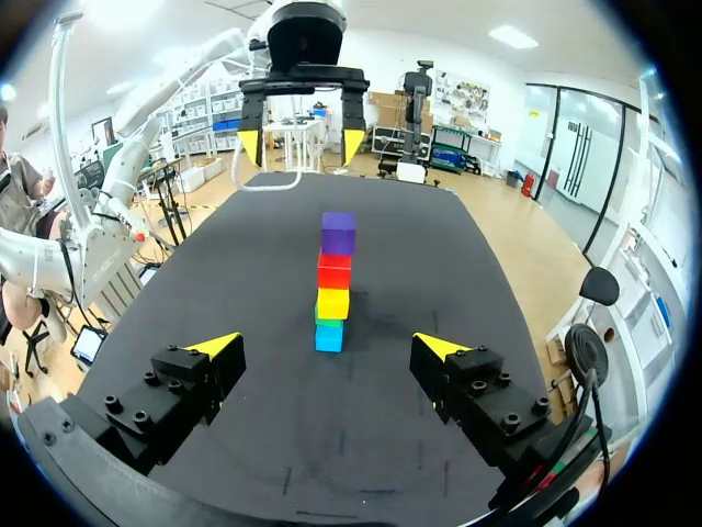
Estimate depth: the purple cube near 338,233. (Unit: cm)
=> That's 20.6 centimetres.
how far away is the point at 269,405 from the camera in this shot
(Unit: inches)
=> Depth: 8.1 inches.
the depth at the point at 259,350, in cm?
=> It's 26.0 centimetres away.
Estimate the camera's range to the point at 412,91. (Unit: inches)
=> Its depth is about 71.2 inches.
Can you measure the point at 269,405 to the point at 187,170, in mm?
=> I'd say 3340 millimetres.
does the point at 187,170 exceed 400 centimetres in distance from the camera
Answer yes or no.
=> No
